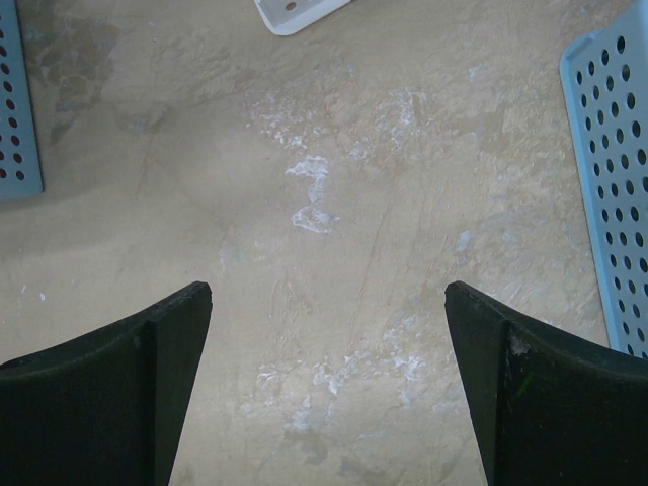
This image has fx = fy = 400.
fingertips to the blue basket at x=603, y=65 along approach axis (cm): 13.5
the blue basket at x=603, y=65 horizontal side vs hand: right
